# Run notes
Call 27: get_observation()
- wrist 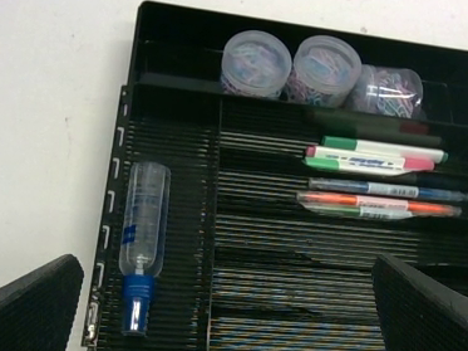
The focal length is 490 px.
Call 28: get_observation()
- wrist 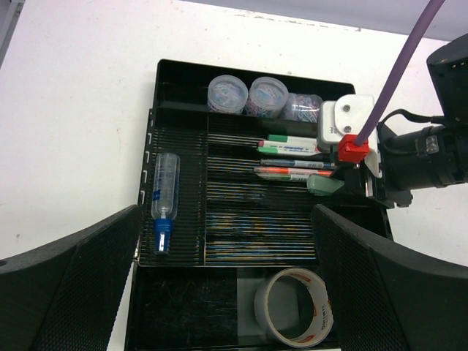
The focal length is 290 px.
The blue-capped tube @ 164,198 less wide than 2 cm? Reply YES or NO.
NO.
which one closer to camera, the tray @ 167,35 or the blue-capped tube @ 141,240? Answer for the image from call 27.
The blue-capped tube, I think.
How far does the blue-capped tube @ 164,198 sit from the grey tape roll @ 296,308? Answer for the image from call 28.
Approximately 21.9 cm.
